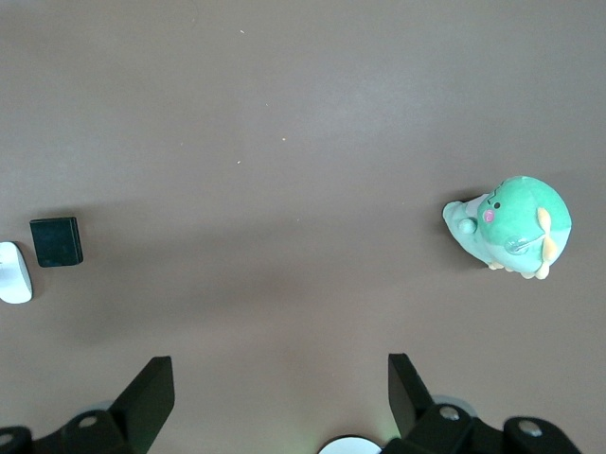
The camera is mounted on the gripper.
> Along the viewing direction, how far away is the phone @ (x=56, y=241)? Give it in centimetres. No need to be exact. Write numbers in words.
Sixty-two centimetres.
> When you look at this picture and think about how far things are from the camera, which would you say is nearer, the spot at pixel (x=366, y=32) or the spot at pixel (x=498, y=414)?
The spot at pixel (x=366, y=32).
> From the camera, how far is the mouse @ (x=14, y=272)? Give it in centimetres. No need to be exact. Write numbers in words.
Sixty-three centimetres.
